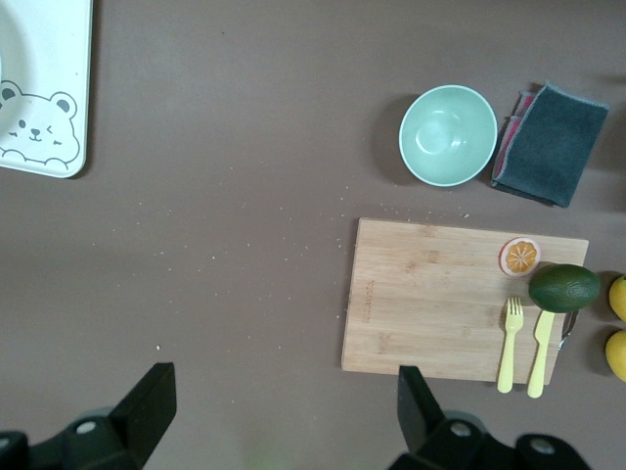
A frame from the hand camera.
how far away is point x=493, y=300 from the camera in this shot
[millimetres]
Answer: About 549 mm from the camera.
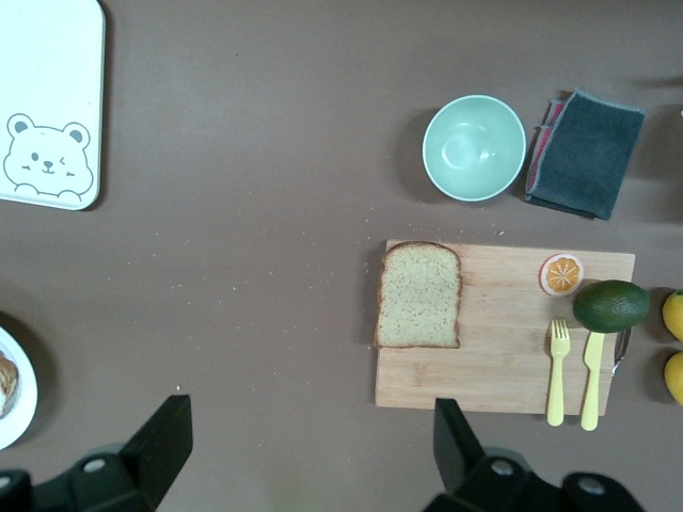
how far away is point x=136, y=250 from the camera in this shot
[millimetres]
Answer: About 556 mm from the camera.
